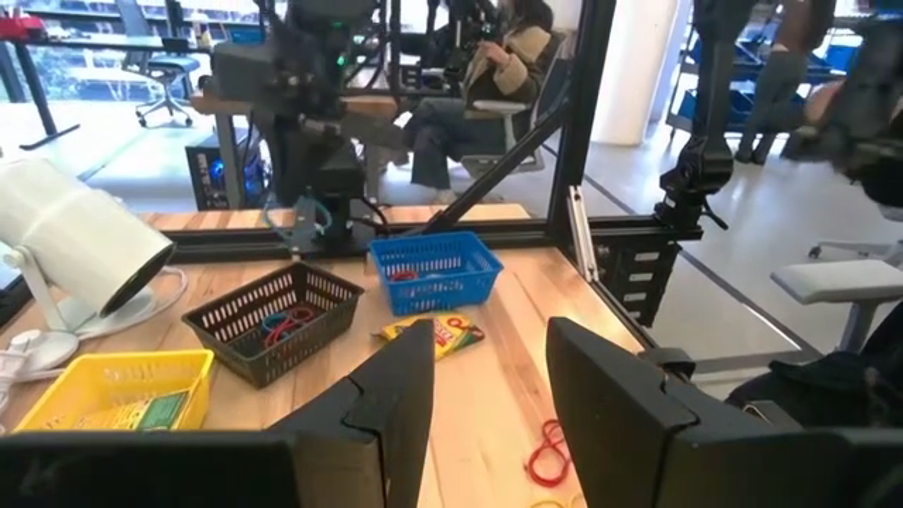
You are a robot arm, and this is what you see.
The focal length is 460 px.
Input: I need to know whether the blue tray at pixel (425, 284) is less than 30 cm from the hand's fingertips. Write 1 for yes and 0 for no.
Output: 0
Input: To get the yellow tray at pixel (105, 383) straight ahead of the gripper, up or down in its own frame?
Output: down
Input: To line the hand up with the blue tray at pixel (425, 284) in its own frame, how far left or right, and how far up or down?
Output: 4.7 cm to the left / 16.2 cm down
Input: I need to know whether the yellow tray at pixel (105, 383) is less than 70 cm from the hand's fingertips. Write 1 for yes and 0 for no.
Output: 1
